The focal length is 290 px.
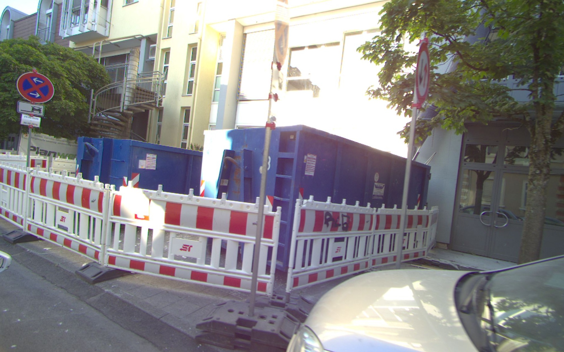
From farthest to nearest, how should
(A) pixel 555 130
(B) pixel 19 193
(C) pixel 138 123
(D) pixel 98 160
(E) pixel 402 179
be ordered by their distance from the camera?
(C) pixel 138 123 → (E) pixel 402 179 → (D) pixel 98 160 → (B) pixel 19 193 → (A) pixel 555 130

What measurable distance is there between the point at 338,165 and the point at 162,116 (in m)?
12.1

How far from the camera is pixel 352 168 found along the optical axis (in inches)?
193

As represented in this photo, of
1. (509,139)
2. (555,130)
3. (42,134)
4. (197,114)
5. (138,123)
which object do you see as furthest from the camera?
(138,123)

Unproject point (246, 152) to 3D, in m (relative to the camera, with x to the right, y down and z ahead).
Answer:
(-0.55, -0.45, 4.36)

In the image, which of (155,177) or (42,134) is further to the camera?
(42,134)

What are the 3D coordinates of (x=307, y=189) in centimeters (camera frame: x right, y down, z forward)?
(34, 8, 407)

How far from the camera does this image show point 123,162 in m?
5.35

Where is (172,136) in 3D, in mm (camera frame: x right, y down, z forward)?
(-5244, -2177, 13768)

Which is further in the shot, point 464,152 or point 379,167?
point 464,152

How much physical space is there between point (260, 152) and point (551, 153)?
4.07 metres

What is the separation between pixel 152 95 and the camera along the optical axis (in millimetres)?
12536

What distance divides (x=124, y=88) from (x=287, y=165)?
9498 mm

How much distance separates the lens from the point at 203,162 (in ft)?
17.6

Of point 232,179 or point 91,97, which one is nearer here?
point 232,179

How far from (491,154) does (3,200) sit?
15083 millimetres

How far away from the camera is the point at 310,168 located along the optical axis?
4087 millimetres

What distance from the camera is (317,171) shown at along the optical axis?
421 centimetres

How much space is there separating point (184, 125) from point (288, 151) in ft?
35.9

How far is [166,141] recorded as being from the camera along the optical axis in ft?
45.8

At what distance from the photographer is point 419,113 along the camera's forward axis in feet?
9.68

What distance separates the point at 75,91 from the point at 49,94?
5.36 meters

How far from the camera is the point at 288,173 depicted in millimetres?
4136
